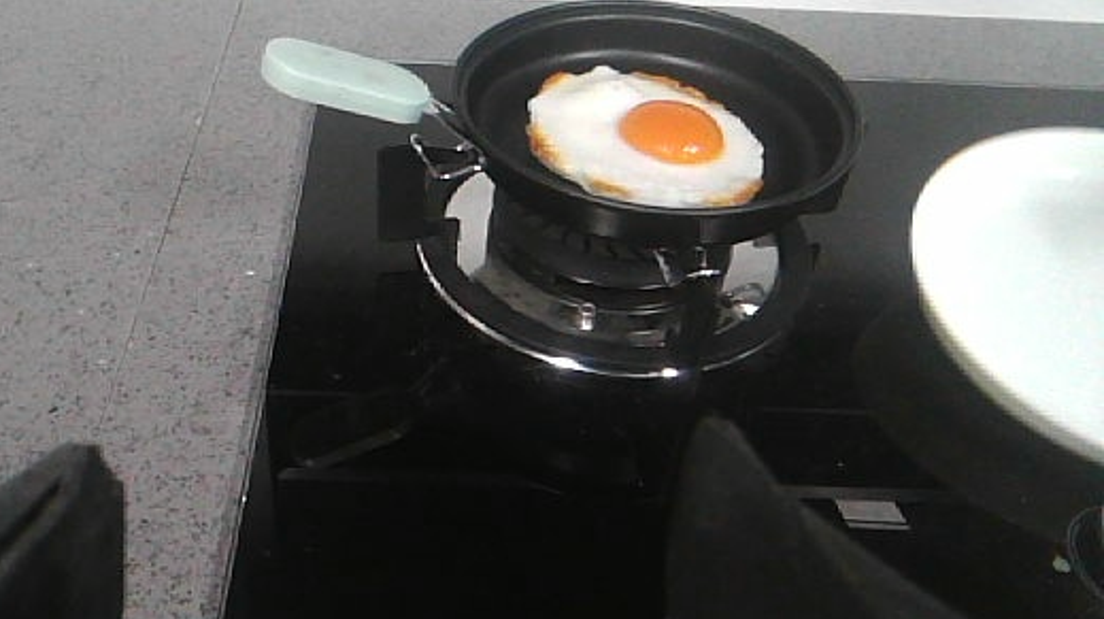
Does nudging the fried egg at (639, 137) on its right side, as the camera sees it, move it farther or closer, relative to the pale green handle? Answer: closer
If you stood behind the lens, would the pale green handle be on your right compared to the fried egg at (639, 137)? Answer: no
